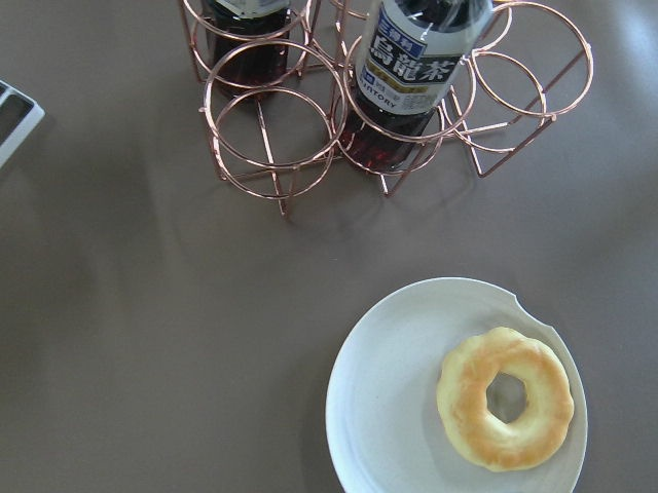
Q1. Which is closest to the camera between the spot at pixel (331, 289) and the spot at pixel (173, 440)? Use a full sentence.
A1. Checking the spot at pixel (331, 289) against the spot at pixel (173, 440), the one with less depth is the spot at pixel (173, 440).

Q2. Between the spot at pixel (173, 440) and the spot at pixel (296, 267), what's the distance? Use a full sentence.
A2. The 3D distance between the spot at pixel (173, 440) and the spot at pixel (296, 267) comes to 4 inches.

Q3. How far does the spot at pixel (110, 365) lie from the point of view of this shot? Use a full sentence.
A3. The spot at pixel (110, 365) lies at roughly 10 inches from the camera.

Q4. From where this photo was taken, how far away is the spot at pixel (239, 259)? Use a full sentence.
A4. The spot at pixel (239, 259) appears at a camera distance of 11 inches.

Q5. What depth does the camera see the spot at pixel (199, 290) at? Use a full sentence.
A5. The spot at pixel (199, 290) lies at roughly 11 inches from the camera.

Q6. What is the distance between the camera and the spot at pixel (225, 301)? Use a full sentence.
A6. The spot at pixel (225, 301) lies at roughly 11 inches from the camera.

Q7. What's the distance from my viewpoint to the spot at pixel (296, 267)? Use a full sentence.
A7. The range from the camera to the spot at pixel (296, 267) is 11 inches.

